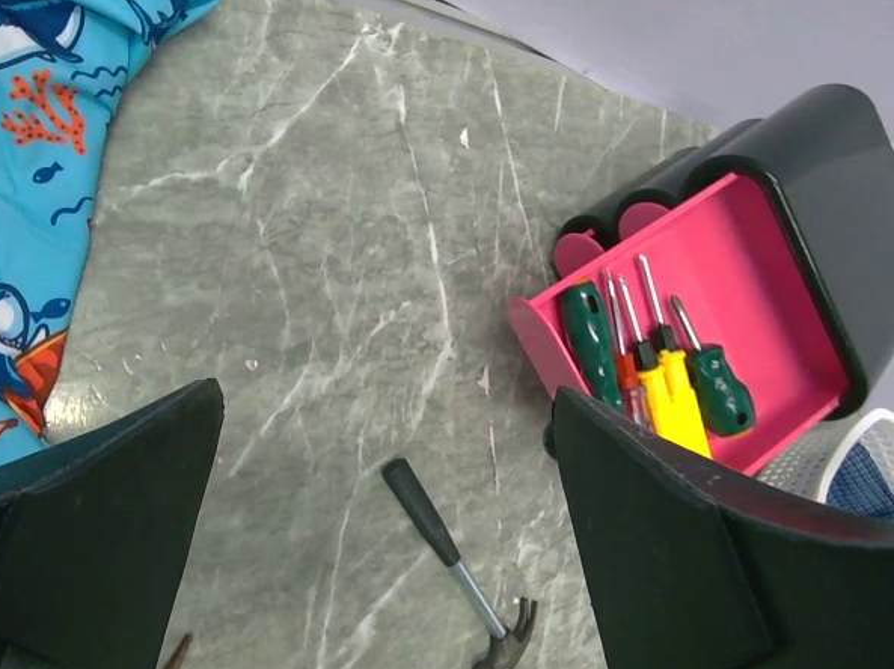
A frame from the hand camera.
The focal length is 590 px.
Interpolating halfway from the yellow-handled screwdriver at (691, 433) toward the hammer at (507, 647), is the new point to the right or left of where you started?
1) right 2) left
2
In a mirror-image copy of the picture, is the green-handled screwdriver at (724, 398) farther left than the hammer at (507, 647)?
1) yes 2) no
1
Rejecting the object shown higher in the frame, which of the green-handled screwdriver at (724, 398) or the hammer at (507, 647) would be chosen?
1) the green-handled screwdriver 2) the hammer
2
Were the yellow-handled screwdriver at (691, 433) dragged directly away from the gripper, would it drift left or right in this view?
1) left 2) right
2
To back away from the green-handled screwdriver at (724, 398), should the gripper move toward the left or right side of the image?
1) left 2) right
1
